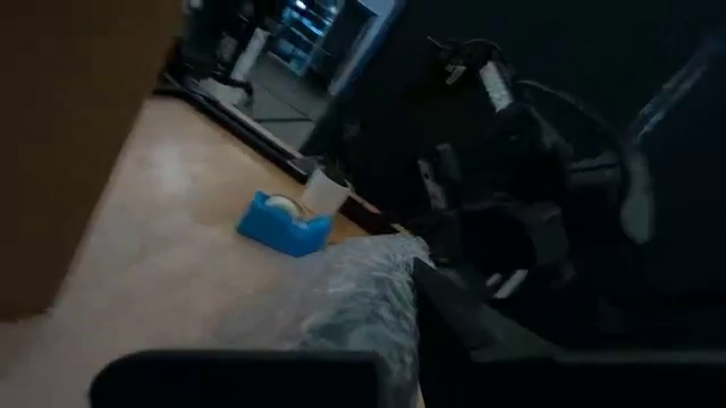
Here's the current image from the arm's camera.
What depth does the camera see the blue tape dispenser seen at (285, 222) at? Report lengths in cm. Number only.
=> 50.3
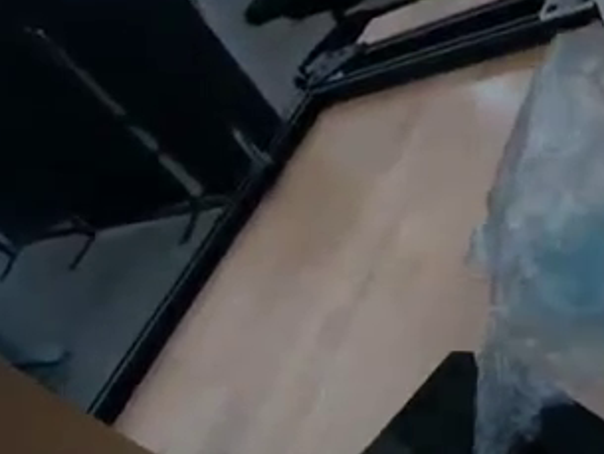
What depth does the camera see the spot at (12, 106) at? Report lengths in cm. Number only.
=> 235.8
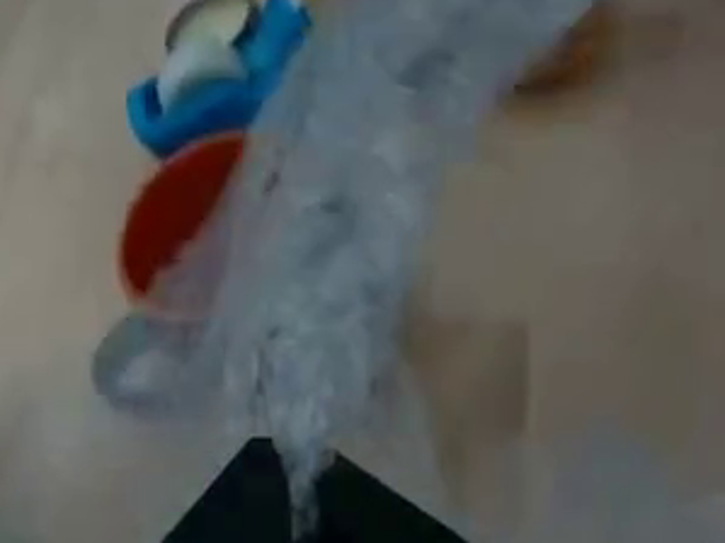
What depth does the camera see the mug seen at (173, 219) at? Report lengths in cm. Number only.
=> 35.0
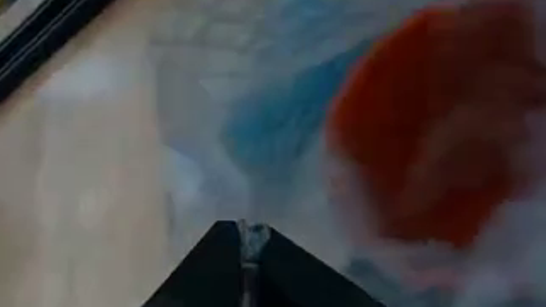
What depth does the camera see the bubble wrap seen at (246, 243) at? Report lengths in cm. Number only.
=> 9.5
